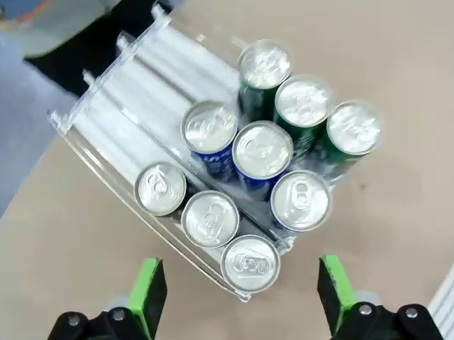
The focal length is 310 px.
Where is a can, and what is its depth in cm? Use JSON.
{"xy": [250, 264], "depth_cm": 26.5}
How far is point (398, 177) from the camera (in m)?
0.402
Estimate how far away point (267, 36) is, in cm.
45.6
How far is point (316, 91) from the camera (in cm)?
28.0
